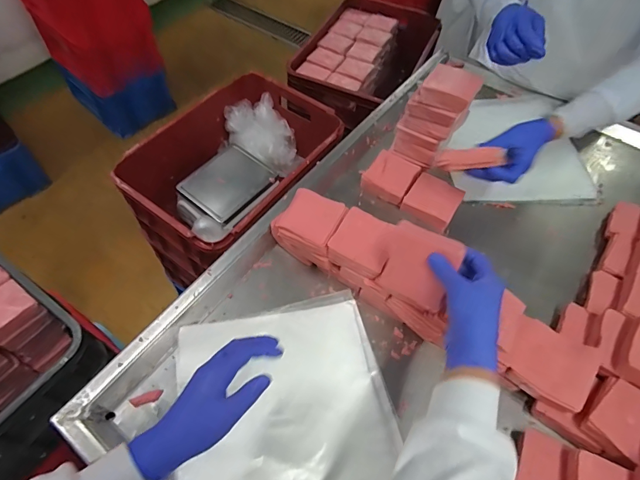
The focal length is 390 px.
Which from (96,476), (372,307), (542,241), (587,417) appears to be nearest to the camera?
(96,476)

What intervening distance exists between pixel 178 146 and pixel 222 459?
80.0 centimetres

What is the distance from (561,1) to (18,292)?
1219 millimetres

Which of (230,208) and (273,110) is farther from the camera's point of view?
(273,110)

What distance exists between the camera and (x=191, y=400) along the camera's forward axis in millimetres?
395

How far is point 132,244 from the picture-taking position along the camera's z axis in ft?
6.503

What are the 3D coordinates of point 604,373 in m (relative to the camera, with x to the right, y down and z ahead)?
(0.395, 0.186, 0.563)

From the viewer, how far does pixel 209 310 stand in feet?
2.055

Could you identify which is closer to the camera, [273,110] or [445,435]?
[445,435]

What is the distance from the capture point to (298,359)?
58.6 centimetres

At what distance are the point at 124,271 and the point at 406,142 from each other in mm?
1664

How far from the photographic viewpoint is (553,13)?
841mm

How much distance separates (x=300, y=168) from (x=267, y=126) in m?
0.291

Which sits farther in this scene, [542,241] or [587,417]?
[542,241]

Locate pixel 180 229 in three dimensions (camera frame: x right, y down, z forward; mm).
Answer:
(-297, -23, 813)

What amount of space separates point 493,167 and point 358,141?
0.296 m

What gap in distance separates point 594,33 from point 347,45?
68.4 centimetres

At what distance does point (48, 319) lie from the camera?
0.758 m

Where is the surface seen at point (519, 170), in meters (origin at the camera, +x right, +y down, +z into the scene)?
(0.320, -0.112, 0.644)

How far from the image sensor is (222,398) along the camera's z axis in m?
0.400

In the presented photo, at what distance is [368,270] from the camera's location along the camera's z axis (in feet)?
1.962

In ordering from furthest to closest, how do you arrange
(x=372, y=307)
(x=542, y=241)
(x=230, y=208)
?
1. (x=230, y=208)
2. (x=542, y=241)
3. (x=372, y=307)

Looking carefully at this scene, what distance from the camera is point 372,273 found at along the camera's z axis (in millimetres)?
596
